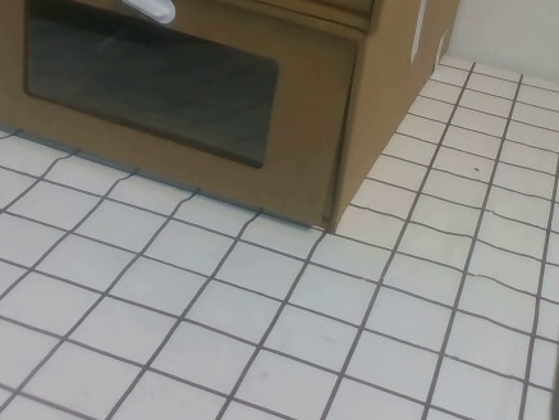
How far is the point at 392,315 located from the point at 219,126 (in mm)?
162

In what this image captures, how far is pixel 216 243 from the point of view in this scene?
488 millimetres

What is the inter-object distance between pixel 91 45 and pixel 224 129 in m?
0.100

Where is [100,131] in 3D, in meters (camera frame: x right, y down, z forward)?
(-0.121, -0.053, 0.532)

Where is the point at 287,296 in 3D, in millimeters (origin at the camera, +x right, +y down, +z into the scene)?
(5, 51, 454)

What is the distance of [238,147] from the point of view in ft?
1.628

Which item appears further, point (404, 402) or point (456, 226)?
point (456, 226)

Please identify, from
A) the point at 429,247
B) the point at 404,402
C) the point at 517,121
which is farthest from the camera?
the point at 517,121

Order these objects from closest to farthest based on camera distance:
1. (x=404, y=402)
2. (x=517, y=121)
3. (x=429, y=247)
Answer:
(x=404, y=402) < (x=429, y=247) < (x=517, y=121)

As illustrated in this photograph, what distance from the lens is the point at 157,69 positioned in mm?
492

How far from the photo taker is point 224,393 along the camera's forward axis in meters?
0.391

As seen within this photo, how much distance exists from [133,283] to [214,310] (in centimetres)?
5.1

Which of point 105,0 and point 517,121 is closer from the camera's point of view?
point 105,0

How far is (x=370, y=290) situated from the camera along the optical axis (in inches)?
18.28

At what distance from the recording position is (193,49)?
1.553 ft

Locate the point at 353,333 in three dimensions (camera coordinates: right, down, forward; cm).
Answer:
(4.2, 7.0, 43.4)

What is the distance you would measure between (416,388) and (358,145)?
16.2 cm

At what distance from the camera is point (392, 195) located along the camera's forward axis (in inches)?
21.64

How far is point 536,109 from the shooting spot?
0.680 meters

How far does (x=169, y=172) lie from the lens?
52.6 cm

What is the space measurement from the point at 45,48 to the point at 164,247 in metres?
0.157

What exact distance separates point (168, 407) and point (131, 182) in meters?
0.197
